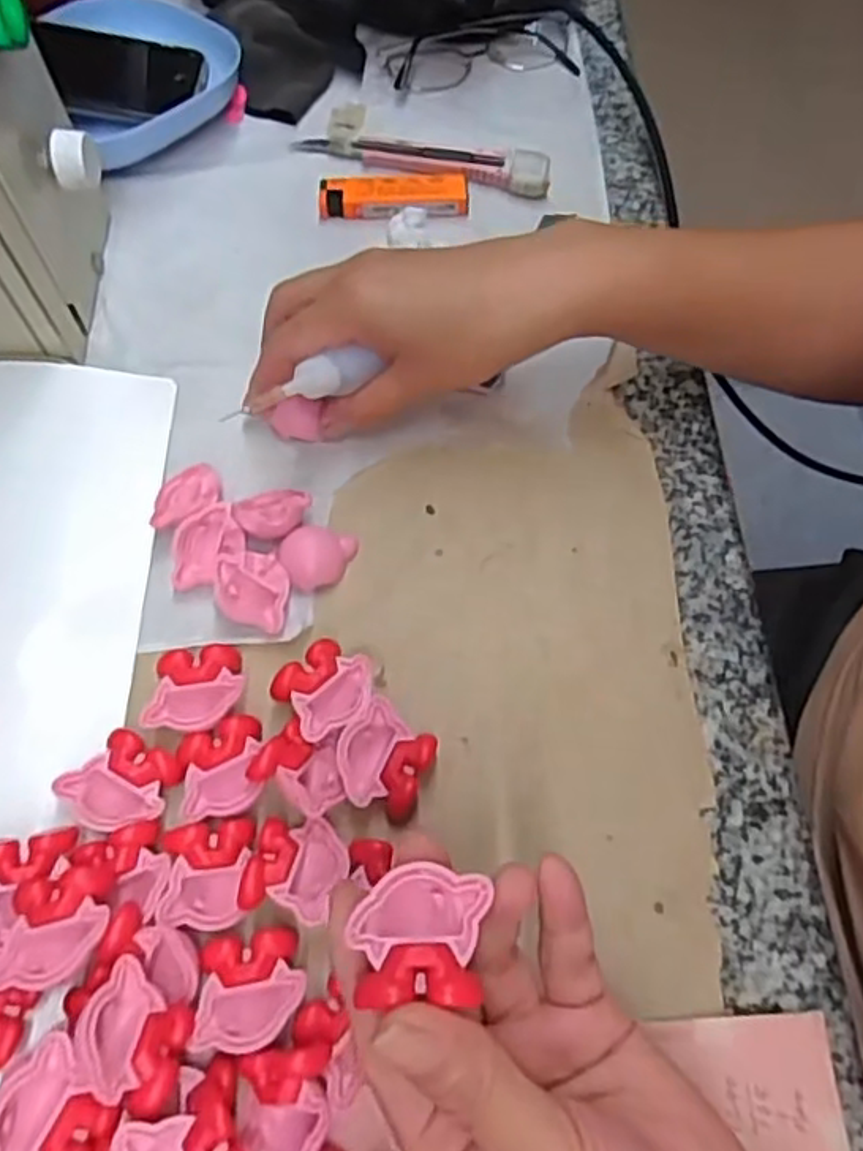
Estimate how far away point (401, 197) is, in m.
0.482
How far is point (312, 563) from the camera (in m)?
0.369
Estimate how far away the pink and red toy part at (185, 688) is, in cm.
34.1
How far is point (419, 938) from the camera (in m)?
0.224
